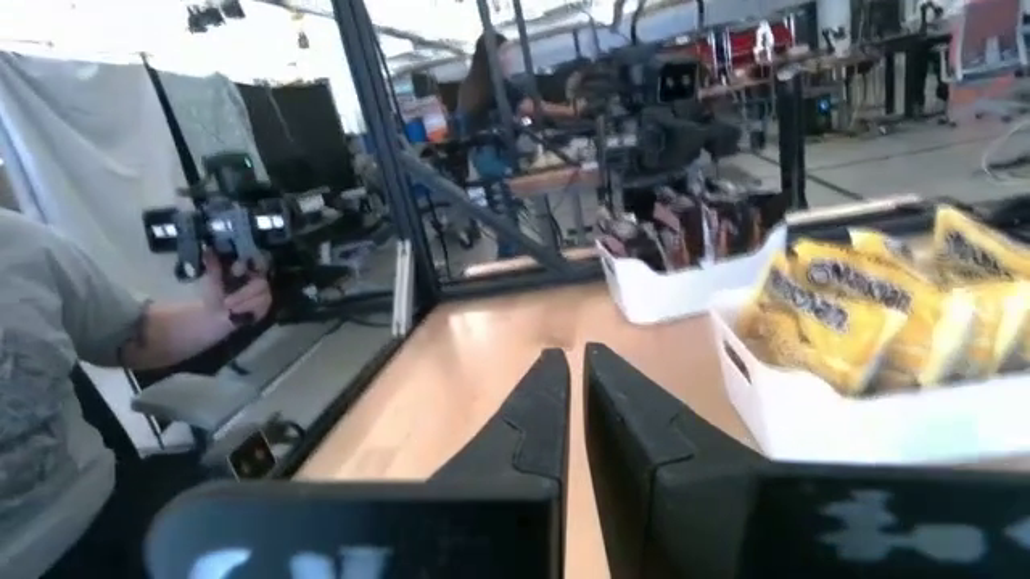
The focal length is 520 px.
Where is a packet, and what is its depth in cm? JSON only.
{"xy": [834, 332], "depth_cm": 31.0}
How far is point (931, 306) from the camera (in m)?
0.290
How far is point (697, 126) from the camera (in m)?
0.540
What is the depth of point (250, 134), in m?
3.212
